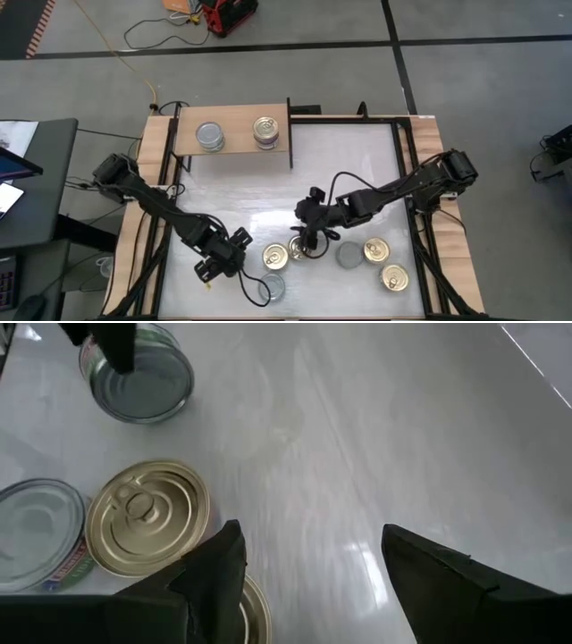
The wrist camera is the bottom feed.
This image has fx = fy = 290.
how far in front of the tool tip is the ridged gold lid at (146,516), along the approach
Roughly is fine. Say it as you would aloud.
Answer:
Eight centimetres
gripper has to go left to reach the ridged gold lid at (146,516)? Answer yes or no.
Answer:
Yes
